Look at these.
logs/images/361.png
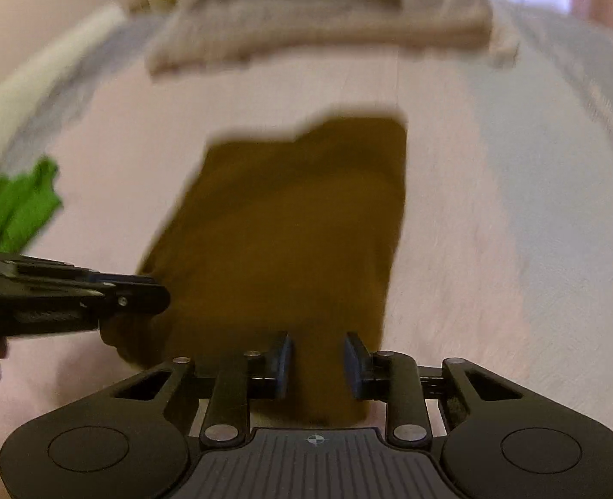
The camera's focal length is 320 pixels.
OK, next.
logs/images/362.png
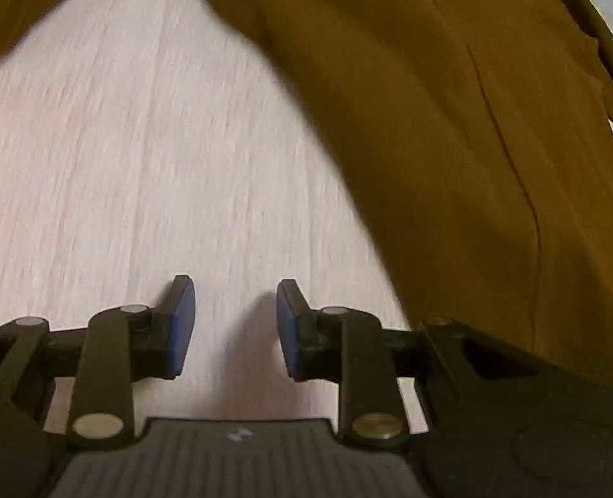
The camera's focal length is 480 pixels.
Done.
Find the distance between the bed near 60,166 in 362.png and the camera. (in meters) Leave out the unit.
0.165

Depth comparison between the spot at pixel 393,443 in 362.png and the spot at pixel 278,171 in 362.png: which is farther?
spot at pixel 278,171 in 362.png

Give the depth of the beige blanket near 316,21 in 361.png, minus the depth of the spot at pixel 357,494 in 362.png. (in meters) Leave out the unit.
0.388

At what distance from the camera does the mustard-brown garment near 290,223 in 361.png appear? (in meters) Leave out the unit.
0.260

